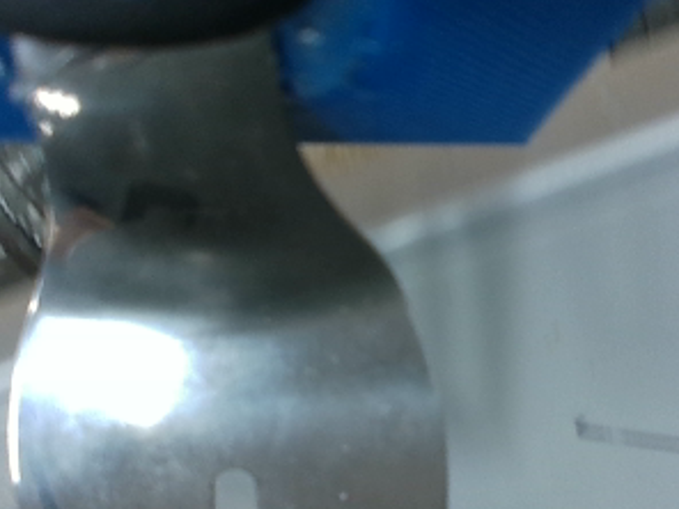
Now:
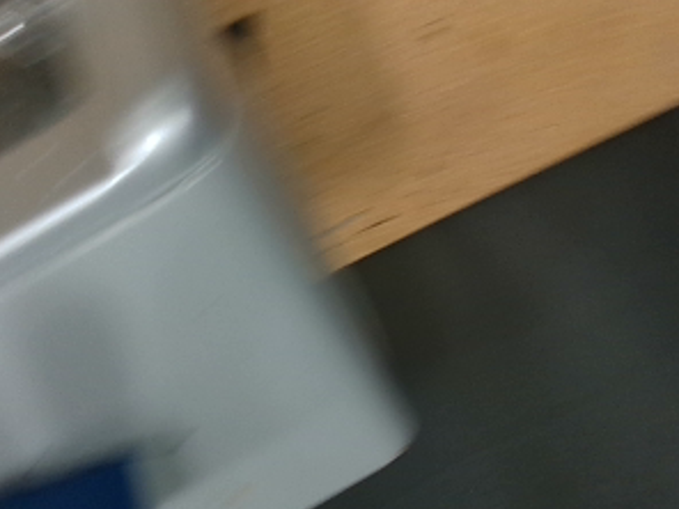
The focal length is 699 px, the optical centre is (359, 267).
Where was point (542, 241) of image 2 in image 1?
out of view
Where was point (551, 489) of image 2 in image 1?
out of view
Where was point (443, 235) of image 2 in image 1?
out of view
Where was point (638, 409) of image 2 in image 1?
out of view
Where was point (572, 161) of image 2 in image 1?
out of view
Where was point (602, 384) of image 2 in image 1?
out of view
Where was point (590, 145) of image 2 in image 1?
out of view
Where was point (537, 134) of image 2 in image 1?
out of view
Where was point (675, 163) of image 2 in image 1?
out of view
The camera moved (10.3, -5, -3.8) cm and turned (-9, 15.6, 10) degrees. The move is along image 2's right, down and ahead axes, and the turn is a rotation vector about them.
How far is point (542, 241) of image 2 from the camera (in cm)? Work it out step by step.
Match in image 1: out of view, so can't triangulate
Depth: about 53.7 cm
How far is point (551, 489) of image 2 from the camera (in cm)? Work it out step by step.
Match in image 1: out of view, so can't triangulate
Depth: about 42.9 cm
